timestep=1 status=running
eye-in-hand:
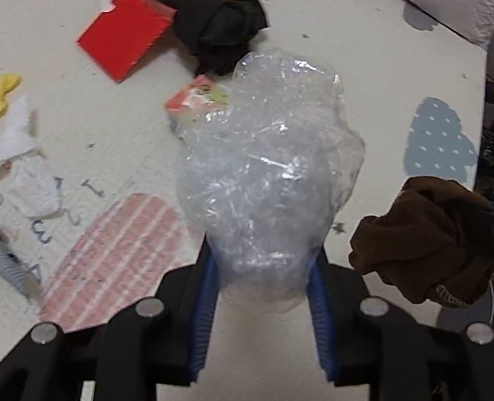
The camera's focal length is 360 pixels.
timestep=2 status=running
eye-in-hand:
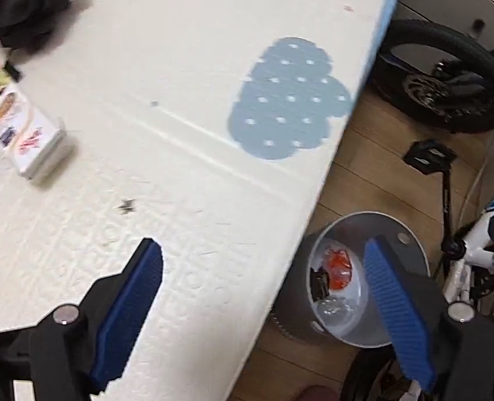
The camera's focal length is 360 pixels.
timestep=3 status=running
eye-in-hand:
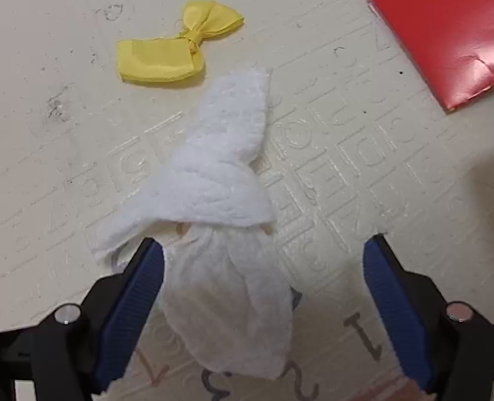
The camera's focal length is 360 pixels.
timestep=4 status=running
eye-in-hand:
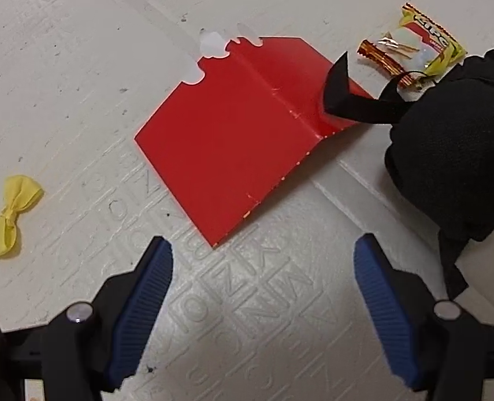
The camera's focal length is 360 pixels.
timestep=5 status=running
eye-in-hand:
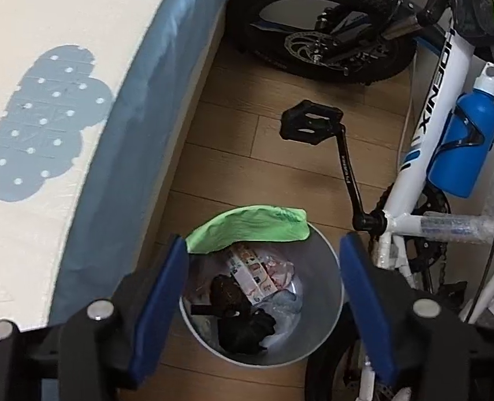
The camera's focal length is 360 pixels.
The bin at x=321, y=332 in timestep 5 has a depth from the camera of 46.8 centimetres.
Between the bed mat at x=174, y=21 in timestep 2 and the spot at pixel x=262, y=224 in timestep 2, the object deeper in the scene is the bed mat at x=174, y=21 in timestep 2.
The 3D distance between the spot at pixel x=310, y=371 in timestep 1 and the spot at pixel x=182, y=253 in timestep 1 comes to 15.1 centimetres.
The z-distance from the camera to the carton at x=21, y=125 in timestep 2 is 24.4 centimetres.
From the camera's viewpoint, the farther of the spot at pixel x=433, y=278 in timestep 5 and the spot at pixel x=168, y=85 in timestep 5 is the spot at pixel x=433, y=278 in timestep 5.
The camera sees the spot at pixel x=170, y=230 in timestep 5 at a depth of 74.9 centimetres.
